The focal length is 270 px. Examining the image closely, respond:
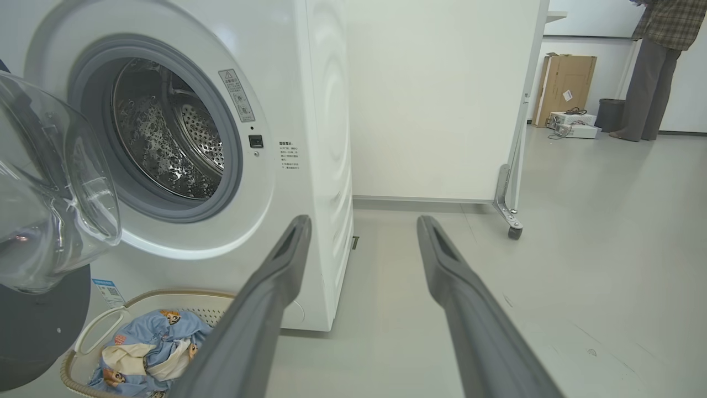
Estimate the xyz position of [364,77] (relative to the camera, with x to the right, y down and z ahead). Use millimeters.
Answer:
(40, -489, 905)

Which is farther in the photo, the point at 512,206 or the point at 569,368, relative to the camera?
the point at 512,206

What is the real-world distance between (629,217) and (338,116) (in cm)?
125.0

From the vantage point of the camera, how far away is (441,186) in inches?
41.95

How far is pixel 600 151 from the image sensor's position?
184.4cm

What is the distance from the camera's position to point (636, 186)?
130.7cm

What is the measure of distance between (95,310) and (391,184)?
102.3 centimetres

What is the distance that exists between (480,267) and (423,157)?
447 mm

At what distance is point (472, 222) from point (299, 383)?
2.830 ft

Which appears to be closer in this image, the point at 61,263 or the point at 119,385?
the point at 61,263

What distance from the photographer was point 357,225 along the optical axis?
1.10 metres

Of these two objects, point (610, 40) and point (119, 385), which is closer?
point (119, 385)

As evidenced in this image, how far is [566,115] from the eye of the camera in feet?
7.51

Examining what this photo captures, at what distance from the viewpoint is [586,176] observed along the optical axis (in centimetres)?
144.6

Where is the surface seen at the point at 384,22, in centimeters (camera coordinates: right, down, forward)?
(9.9, -61.6, 82.0)

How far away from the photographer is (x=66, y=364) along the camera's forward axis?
1.389ft

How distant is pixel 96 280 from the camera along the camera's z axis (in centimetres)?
62.5
